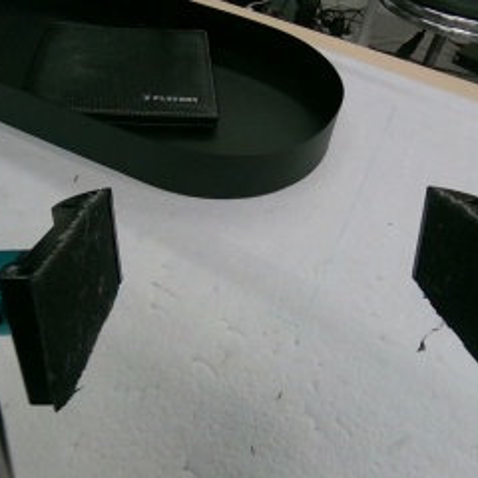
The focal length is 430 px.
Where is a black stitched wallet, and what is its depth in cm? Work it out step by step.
Pixel: (128, 74)
Endpoints: (33, 69), (212, 80)
Span in the image = √((212 - 33)² + (80 - 69)²) = 179 px
Physical span ≈ 10.9 cm
Depth = focal length × physical span / span in the image = 430 × 10.9 / 179 = 26.2 cm
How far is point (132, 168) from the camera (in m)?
0.225
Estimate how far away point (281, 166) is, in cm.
22.3
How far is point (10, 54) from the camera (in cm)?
29.9
